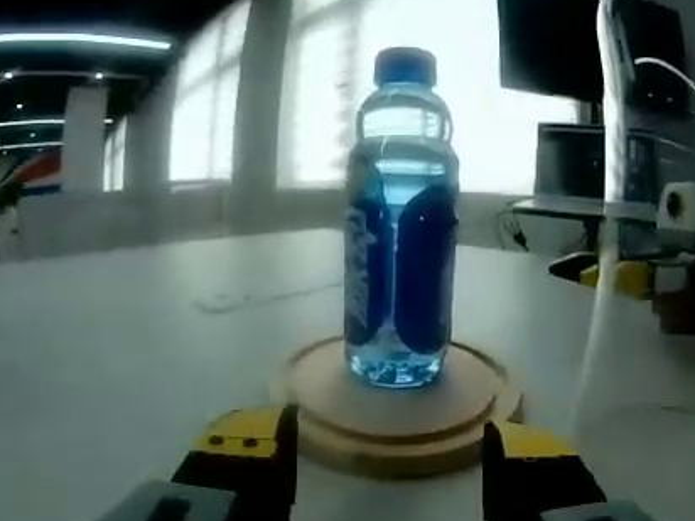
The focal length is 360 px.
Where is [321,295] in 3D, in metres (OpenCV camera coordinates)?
(-0.035, 0.047, 0.473)

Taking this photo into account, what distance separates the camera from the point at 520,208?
0.781 metres

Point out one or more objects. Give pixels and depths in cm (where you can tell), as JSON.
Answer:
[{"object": "white table", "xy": [54, 375]}, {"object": "Mizone bottle", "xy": [400, 220], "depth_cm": 19.0}]

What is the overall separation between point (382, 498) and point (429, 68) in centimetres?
23.7

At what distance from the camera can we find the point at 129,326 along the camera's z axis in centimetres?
33.5

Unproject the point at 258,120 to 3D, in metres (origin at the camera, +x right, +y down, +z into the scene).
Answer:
(-0.659, -0.993, 2.374)

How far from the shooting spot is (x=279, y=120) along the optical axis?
2216 millimetres

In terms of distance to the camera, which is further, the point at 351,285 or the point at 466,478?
the point at 351,285

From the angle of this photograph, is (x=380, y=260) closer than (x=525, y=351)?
Yes

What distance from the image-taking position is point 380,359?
8.23 inches

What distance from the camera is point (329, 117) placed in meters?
1.901

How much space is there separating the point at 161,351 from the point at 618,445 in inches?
13.96

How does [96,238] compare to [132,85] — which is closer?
[96,238]

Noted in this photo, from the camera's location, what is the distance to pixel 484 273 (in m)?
0.611

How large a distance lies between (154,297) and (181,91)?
3.909 meters

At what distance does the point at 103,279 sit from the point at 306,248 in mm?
495

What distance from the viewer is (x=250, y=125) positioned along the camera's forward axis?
2.453 m

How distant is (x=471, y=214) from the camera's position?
4.593 feet
